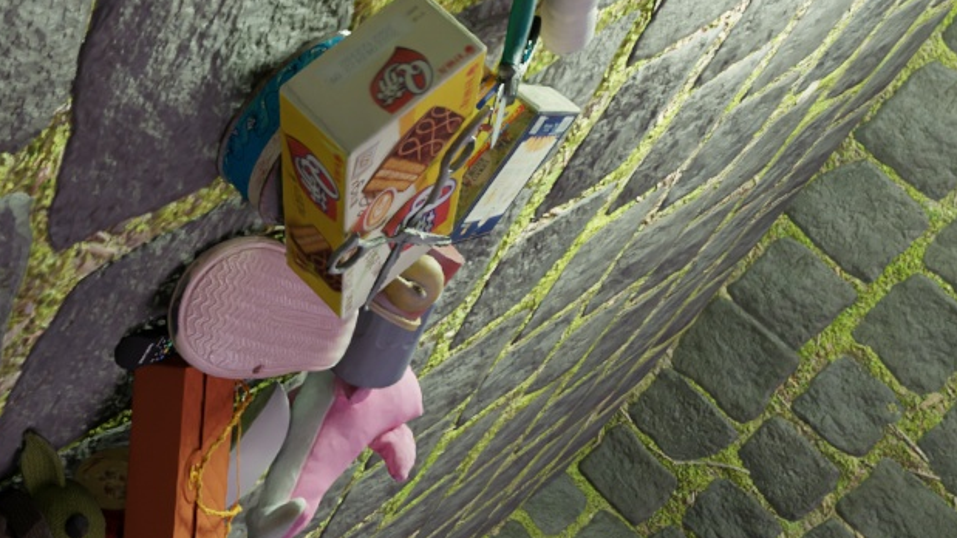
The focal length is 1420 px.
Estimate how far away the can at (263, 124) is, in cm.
92.7
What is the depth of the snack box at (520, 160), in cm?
123.4
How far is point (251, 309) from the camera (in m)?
1.05
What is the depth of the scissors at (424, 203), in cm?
89.2
